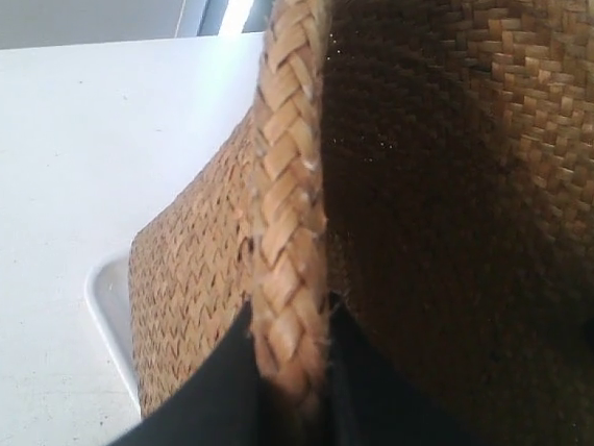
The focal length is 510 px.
1. Now find how far point (x=27, y=51) is from point (x=169, y=22). I need it in mm. Number only.
372
2. Now find how far point (x=94, y=201) is from point (x=17, y=254). I need it in mm. Number only.
72
3. Now find how far point (x=83, y=67) is from point (x=224, y=94). I need it in mm. Number only.
144
4. From where this photo was taken, how far away is point (x=224, y=94), in mm? Number only.
555
